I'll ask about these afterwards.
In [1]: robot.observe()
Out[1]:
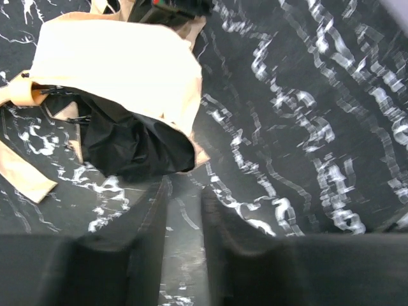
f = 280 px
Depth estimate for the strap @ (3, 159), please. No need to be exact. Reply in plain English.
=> Somewhere near 29 centimeters.
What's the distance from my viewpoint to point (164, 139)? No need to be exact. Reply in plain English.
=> Around 19 centimeters.
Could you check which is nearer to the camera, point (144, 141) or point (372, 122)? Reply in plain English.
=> Point (144, 141) is nearer the lens.
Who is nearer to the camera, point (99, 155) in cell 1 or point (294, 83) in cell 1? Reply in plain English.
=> The nearer one is point (99, 155) in cell 1.
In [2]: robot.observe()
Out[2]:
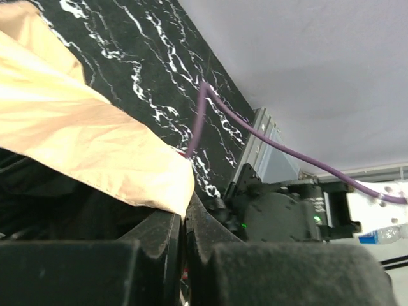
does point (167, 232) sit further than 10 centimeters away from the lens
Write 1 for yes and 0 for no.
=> 0
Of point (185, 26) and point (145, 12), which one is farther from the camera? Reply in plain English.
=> Point (185, 26) lies farther out.
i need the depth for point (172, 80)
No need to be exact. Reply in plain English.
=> 51 centimeters or so.
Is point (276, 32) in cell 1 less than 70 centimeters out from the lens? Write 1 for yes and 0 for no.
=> 1
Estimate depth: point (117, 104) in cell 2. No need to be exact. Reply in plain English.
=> The camera is 41 centimeters from point (117, 104) in cell 2.
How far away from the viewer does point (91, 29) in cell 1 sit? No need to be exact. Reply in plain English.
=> 22 centimeters, roughly.
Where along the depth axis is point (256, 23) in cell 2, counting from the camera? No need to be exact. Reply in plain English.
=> Close to 58 centimeters.
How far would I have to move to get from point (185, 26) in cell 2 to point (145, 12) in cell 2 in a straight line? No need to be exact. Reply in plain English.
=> About 10 centimeters apart.
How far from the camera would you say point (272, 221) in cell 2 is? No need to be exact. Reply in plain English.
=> Maybe 25 centimeters.
